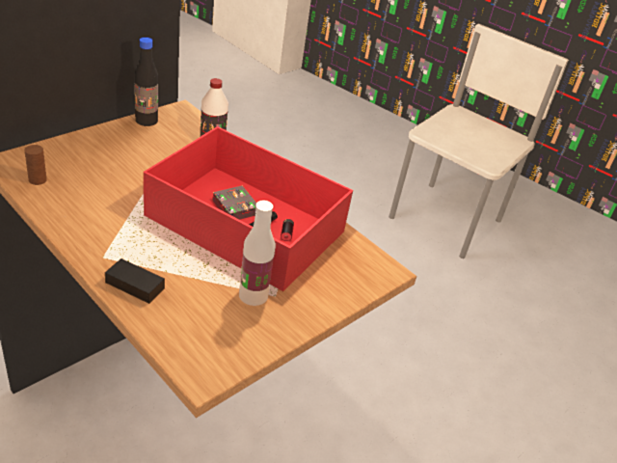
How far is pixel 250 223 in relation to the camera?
1.606m

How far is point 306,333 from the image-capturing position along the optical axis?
1.372 m

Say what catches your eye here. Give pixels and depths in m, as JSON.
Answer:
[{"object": "cylinder", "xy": [36, 164], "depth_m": 1.577}, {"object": "box", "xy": [135, 281], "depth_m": 1.375}]

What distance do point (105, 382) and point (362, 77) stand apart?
2455 millimetres

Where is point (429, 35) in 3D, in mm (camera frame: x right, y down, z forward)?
(641, -1040, 3711)

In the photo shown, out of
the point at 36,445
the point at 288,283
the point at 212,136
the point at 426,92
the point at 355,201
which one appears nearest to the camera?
the point at 288,283

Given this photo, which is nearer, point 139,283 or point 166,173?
point 139,283

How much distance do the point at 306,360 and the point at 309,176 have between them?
111.7 cm

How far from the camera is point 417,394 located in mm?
2498

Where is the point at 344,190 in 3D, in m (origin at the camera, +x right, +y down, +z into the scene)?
(0.081, -0.092, 1.568)

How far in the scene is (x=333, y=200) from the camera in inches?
63.00

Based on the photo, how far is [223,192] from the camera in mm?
1639

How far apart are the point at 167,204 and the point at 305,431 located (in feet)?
3.643

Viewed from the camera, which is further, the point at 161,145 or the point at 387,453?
the point at 387,453

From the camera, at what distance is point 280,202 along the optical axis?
1684 mm

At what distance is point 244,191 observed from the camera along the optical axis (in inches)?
65.08

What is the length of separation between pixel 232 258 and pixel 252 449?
0.982 m

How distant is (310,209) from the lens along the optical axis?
1.652 metres
